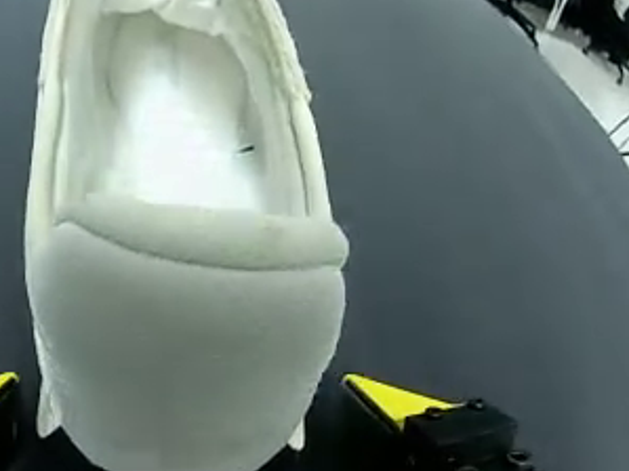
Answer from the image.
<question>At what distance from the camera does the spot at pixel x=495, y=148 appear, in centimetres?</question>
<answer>29.6</answer>
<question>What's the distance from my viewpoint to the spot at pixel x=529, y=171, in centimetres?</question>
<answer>29.3</answer>
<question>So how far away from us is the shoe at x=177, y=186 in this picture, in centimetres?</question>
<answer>17.3</answer>
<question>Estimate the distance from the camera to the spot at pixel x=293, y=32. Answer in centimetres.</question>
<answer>31.8</answer>
